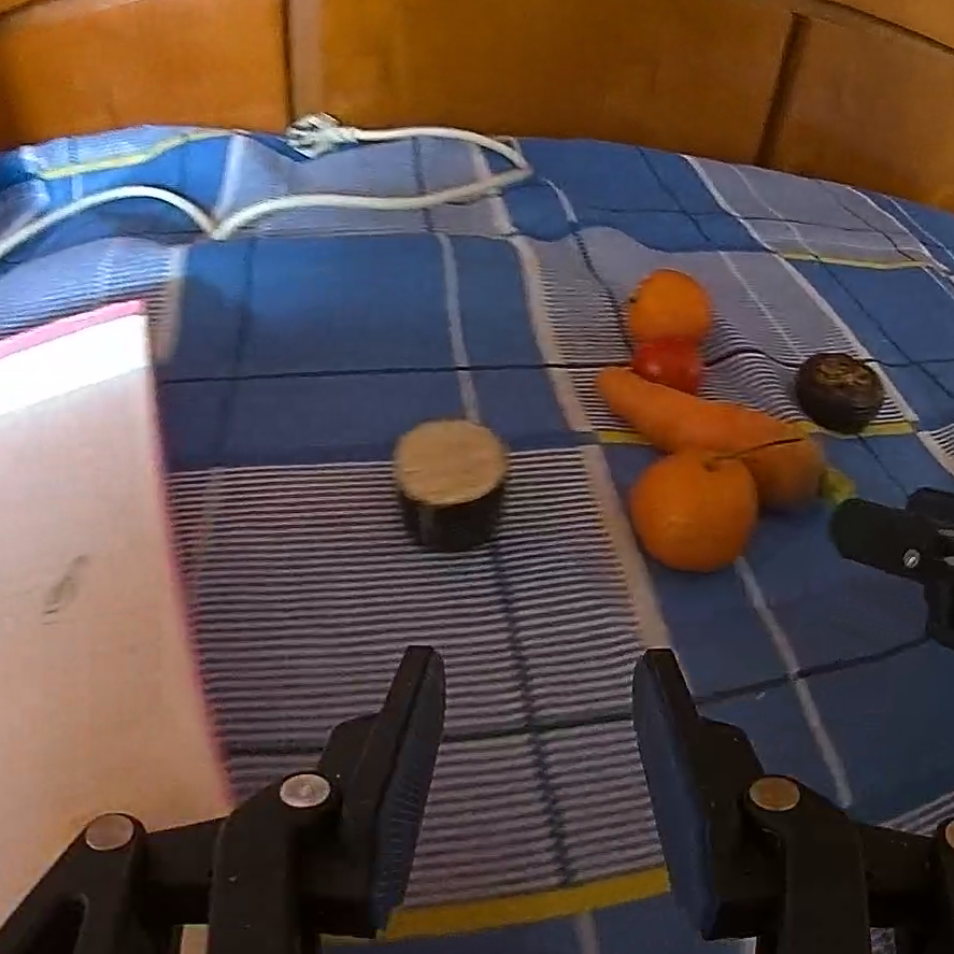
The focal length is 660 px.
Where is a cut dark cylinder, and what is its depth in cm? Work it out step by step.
Location: (447, 467)
Edges: (451, 419), (451, 551)
Size in pixels = 551 - 419 = 132 px
Actual size ≈ 4.0 cm
Depth = focal length · actual size / size in pixels = 660 · 4.0 / 132 = 20.0 cm
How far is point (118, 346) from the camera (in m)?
0.223
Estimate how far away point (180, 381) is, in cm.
23.9
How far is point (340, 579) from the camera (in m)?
0.190
